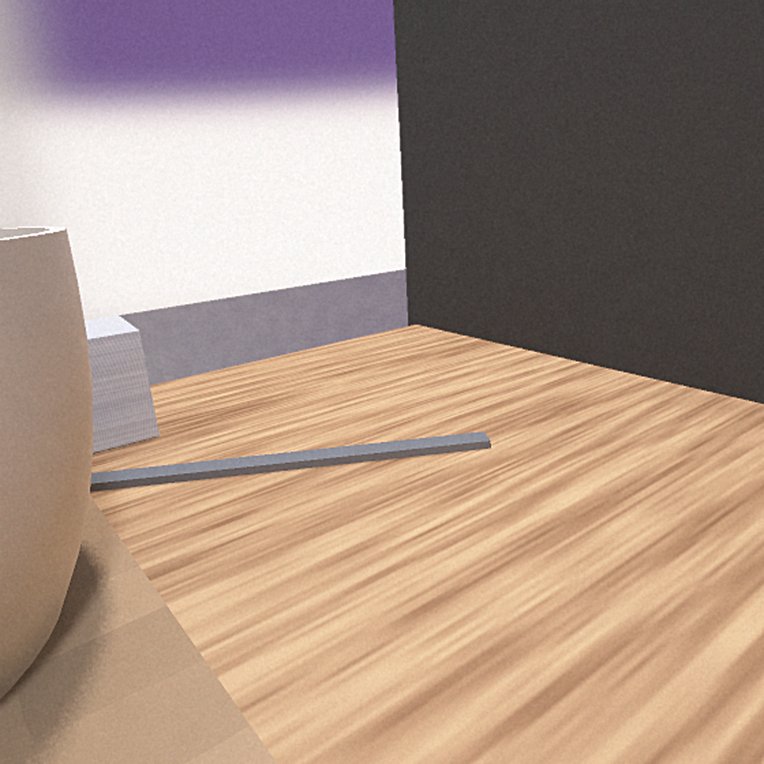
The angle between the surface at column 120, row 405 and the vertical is 0°.
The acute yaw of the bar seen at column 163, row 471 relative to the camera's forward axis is 84°.
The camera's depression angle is 18°.
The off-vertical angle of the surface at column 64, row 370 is 5°.
